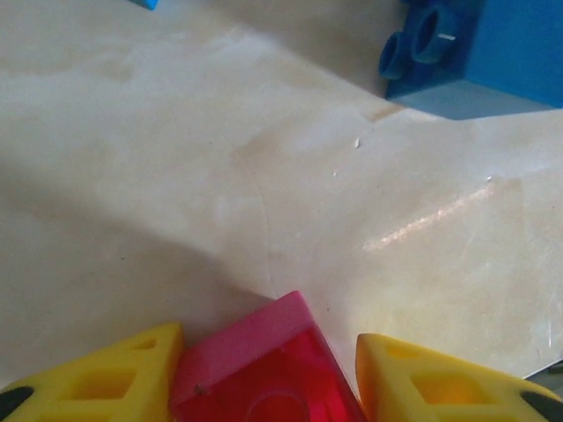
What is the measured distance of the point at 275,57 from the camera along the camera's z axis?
0.087 m

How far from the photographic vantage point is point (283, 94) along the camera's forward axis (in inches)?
3.49

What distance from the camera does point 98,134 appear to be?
3.34 inches

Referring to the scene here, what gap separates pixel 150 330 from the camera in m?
0.087

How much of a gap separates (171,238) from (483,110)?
2.83 inches

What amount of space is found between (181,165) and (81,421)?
52 mm

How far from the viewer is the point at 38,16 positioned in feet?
0.261

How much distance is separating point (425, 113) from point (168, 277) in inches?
2.84

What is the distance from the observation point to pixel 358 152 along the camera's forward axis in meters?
0.093

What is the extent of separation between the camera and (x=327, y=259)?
0.316 feet

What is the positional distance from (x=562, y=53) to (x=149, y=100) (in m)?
0.077

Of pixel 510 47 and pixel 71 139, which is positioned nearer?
pixel 510 47

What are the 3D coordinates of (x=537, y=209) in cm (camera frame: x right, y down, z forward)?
(6.6, 0.0, 10.2)

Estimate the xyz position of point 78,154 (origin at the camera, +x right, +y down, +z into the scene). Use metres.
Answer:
(-0.045, -0.012, 0.085)

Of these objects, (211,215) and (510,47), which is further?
(211,215)

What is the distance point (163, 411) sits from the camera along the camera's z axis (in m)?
0.069

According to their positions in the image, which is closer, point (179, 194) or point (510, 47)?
point (510, 47)

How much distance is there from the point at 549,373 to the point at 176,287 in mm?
106

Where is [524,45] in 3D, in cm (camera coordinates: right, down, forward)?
(3.8, -2.6, 6.2)

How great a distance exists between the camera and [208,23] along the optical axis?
0.084 metres
